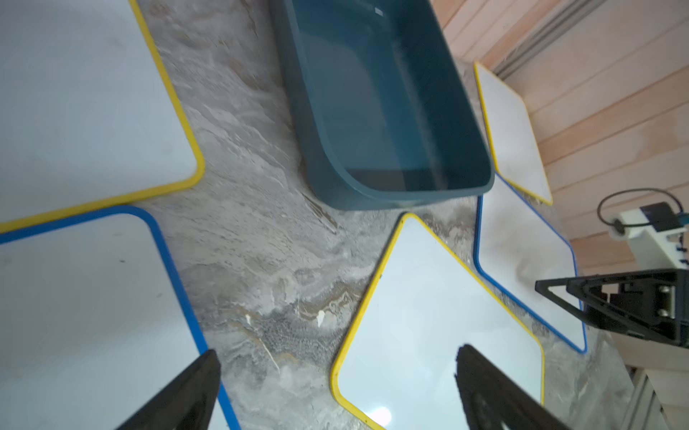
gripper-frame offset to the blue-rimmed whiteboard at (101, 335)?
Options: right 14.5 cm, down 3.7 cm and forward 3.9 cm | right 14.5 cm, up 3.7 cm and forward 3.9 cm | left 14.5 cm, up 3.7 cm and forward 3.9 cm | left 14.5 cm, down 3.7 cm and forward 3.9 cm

left 14.5 cm, down 3.7 cm and forward 3.9 cm

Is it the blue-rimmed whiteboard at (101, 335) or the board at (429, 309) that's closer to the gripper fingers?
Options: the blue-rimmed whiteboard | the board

the blue-rimmed whiteboard

